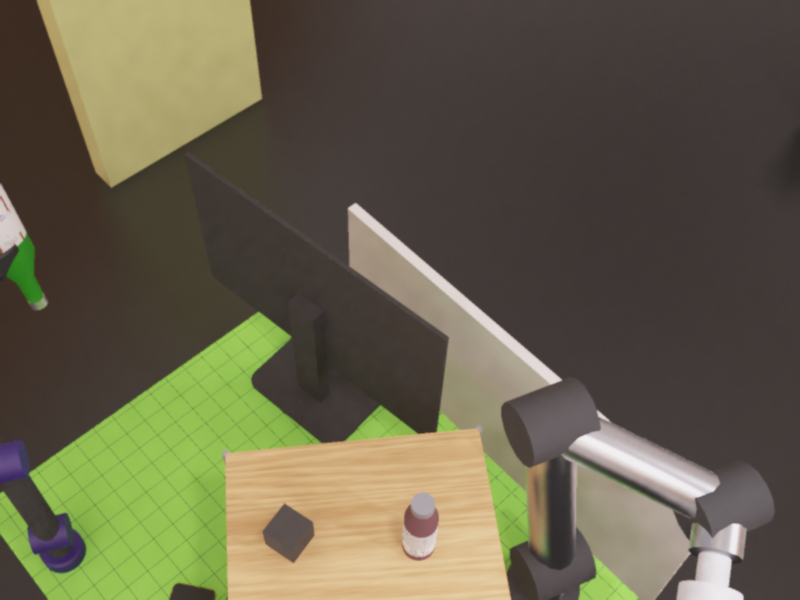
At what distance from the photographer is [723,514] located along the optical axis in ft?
4.15

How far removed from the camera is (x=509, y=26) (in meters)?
3.69

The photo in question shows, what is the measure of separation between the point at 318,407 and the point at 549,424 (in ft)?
2.01

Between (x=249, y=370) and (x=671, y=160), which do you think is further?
(x=671, y=160)

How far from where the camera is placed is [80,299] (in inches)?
115.15

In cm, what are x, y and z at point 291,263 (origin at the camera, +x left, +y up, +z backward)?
(17.0, 5.7, -151.0)

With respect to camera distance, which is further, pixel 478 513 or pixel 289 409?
pixel 289 409

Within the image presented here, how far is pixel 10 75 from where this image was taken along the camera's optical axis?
347.1cm

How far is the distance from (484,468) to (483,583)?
0.546 ft

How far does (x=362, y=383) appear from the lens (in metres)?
1.63

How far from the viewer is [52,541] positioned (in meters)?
1.49

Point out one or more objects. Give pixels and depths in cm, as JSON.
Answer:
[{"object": "bottle", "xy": [420, 527], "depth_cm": 121.1}]

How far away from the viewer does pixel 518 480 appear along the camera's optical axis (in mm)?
2014

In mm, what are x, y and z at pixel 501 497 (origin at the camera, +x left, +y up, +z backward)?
(-175, -341, -1667)

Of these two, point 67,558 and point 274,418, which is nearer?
point 67,558

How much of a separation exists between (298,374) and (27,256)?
504 mm

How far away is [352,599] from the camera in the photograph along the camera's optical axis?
126.7 centimetres

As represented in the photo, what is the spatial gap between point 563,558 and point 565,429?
272 mm
